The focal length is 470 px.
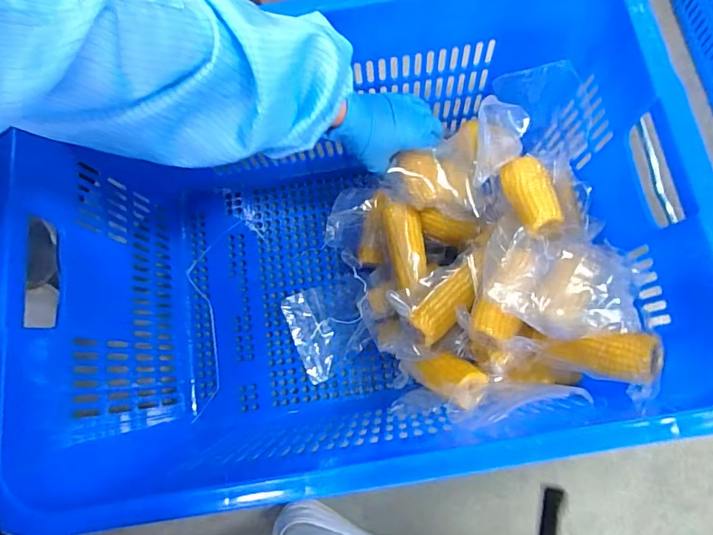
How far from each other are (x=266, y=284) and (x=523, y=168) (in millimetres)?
387

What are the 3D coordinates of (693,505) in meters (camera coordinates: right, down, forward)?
(0.430, 0.303, 0.592)

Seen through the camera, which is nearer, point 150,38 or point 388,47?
point 150,38

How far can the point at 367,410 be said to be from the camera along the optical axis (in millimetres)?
604

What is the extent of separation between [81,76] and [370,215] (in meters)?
0.39

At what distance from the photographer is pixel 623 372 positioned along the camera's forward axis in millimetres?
422

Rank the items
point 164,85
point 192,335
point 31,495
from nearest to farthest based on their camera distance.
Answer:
point 164,85 → point 31,495 → point 192,335

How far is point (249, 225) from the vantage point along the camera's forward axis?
2.319 feet

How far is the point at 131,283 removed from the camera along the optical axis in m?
0.58

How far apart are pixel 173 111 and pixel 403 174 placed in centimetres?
28.6

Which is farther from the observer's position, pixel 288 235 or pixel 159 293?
pixel 288 235

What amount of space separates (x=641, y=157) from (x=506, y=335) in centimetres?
23.2

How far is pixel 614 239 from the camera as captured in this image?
0.49 m

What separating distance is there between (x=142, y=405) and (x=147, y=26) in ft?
1.38

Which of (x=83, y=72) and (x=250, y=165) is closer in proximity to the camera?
(x=83, y=72)

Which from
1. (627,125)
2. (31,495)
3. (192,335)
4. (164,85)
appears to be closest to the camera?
(164,85)

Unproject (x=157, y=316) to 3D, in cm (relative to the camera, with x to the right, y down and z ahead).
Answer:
(-25.6, 6.3, 61.9)

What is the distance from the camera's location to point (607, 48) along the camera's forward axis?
1.455 ft

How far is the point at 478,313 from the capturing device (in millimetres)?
463

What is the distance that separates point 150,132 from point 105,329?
0.26m

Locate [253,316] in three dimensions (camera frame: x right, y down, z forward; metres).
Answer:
(-0.146, 0.070, 0.679)

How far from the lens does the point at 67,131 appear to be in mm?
347

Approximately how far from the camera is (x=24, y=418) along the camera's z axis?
39.2cm
